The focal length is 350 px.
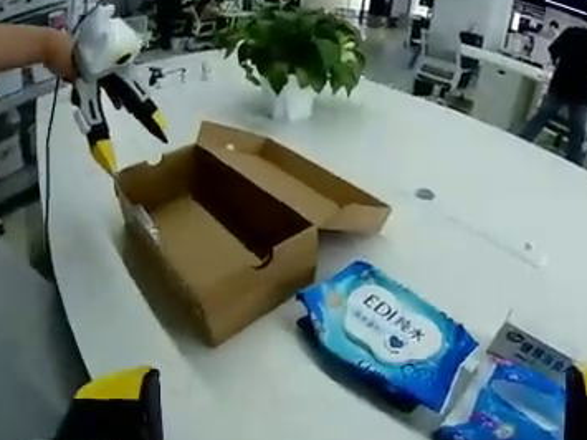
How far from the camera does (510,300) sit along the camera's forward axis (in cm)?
39.6

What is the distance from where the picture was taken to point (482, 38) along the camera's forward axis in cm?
420.0

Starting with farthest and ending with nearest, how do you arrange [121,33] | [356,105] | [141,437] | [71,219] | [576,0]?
[576,0] → [356,105] → [71,219] → [121,33] → [141,437]

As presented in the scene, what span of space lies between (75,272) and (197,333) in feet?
0.760

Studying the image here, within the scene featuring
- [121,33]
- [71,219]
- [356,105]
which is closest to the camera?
[121,33]

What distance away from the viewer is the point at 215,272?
1.462ft

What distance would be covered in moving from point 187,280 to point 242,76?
44.93 inches

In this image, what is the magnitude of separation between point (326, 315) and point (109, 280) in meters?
0.301

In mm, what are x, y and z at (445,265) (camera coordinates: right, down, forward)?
(213, 65, 456)

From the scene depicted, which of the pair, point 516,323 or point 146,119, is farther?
point 146,119

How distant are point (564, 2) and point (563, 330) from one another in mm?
6799

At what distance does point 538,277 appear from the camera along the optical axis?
1.398 feet

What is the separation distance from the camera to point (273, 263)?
355 mm

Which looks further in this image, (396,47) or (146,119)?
(396,47)

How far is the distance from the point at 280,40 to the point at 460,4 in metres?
5.298

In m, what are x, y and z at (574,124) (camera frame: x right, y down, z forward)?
(2.129, -0.764, 1.973)

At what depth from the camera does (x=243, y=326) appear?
372mm

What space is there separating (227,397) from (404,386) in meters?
0.171

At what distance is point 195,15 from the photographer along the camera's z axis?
16.411ft

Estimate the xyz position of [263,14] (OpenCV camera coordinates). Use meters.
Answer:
(-0.092, -0.486, 0.729)

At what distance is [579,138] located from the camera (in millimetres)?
1978

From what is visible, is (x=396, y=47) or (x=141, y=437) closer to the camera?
(x=141, y=437)

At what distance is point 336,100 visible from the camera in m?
1.047
